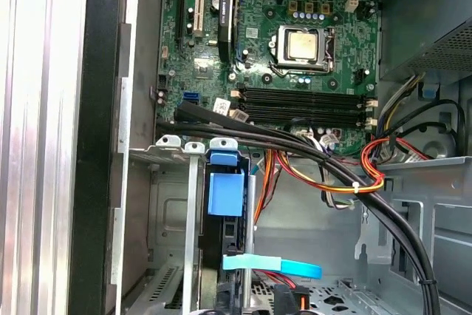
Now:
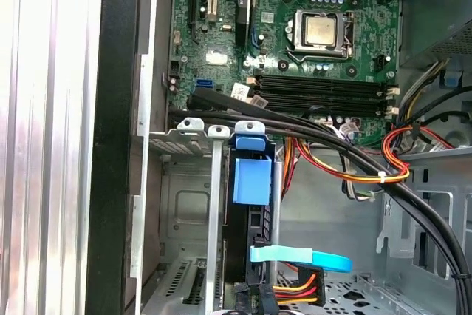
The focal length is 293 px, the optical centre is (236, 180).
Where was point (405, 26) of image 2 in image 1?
[385, 41]
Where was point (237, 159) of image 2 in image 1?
[211, 173]
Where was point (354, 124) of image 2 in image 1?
[334, 135]
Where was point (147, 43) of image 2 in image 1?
[127, 67]
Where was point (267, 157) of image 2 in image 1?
[241, 171]
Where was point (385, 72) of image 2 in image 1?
[365, 85]
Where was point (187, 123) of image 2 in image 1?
[165, 140]
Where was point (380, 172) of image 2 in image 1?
[354, 183]
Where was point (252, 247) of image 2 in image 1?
[224, 255]
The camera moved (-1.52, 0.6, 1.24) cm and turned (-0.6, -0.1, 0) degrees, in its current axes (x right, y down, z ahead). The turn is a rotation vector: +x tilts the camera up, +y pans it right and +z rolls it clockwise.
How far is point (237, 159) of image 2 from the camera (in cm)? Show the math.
Match in image 1: (211, 173)
Lens distortion: small
Corrected for the turn = (211, 173) rotated by (0.6, 0.1, 0) degrees = (212, 170)
Disparity in x = 212 - 237 = -25 px
Pixels from centre = 212 - 236 = -24 px
Depth = (focal length · move right - pixels from centre · move ahead) / disparity = (293 · (-1.52) - (-24) · 1.24) / (-25) = (-445.36 - (-29.76)) / (-25) = -415.6 / (-25) = 16.6 cm
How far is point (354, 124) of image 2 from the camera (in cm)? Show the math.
Match in image 1: (334, 135)
Lens distortion: small
Corrected for the turn = (334, 135) rotated by (0.6, 0.1, 0) degrees = (335, 132)
Disparity in x = 335 - 354 = -19 px
Pixels from centre = 335 - 236 = 99 px
Depth = (focal length · move right - pixels from centre · move ahead) / disparity = (293 · (-1.52) - 99 · 1.24) / (-19) = (-445.36 - 122.76) / (-19) = -568.12 / (-19) = 29.9 cm
